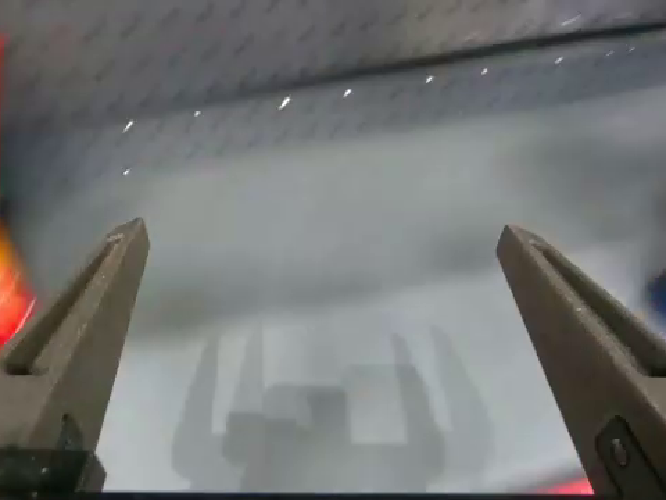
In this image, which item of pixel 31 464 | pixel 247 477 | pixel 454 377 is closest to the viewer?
pixel 31 464

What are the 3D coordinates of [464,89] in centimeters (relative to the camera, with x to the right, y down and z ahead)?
(11.3, -13.9, 41.3)

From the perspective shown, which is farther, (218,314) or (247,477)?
(218,314)

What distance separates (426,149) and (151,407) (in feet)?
0.965

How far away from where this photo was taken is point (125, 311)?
4.17 inches

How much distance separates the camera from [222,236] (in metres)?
0.322

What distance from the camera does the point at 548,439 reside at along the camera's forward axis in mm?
233

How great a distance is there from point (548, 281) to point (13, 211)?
370 millimetres

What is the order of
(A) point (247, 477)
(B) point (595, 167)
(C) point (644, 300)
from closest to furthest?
(A) point (247, 477)
(C) point (644, 300)
(B) point (595, 167)

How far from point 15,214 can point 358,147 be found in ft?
0.914

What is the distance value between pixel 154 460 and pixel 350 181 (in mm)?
240

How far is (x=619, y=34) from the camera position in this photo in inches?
17.53

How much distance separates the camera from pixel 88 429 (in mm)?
83

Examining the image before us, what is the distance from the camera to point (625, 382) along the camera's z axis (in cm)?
8.4

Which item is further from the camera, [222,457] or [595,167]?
[595,167]

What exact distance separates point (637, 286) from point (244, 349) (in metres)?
0.249

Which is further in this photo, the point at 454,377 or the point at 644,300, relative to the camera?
the point at 644,300

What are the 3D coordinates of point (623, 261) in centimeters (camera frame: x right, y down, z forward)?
(19.1, 0.8, 32.1)

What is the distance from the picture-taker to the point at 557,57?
0.427 m

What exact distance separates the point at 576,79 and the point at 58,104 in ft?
1.457

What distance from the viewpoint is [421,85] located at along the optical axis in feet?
1.302

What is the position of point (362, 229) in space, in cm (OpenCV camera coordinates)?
(2.0, -1.4, 33.1)

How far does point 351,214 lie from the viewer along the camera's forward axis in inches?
13.43
